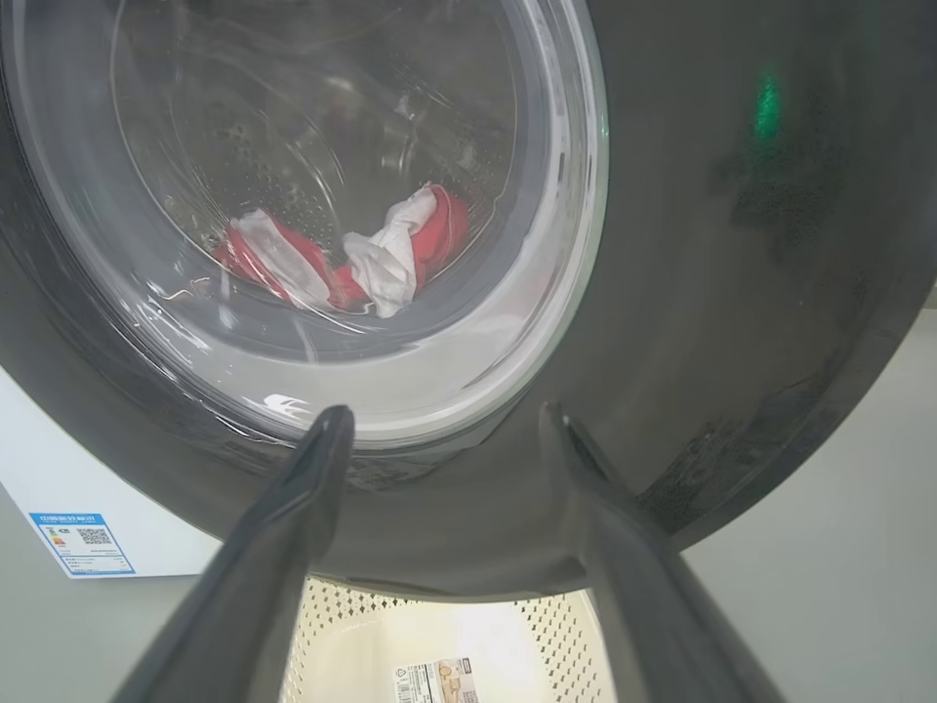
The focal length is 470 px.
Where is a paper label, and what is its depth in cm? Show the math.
Location: (434, 682)
Endpoints: (395, 680), (472, 680)
Size in pixels = 472 - 395 = 77 px
Real size ≈ 7.7 cm
Depth = focal length * real size / size in pixels = 470 * 7.7 / 77 = 47.0 cm
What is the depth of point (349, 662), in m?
0.468
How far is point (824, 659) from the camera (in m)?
0.500
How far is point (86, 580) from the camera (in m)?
0.523
